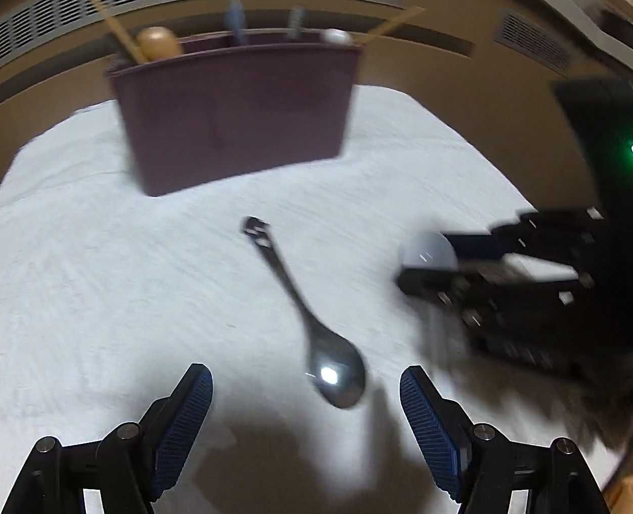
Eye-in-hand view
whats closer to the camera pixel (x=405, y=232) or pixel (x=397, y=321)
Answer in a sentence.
Pretty sure it's pixel (x=397, y=321).
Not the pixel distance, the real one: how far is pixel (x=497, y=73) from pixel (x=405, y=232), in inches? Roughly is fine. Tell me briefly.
19 inches
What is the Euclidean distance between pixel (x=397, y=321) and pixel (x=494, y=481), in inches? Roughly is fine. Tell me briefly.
5 inches or so.
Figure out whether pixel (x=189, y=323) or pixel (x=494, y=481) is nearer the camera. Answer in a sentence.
Pixel (x=494, y=481) is closer to the camera.
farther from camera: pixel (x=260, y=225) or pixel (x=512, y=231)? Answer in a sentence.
The more distant is pixel (x=260, y=225).
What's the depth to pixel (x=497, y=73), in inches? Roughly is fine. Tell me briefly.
Looks like 17 inches.
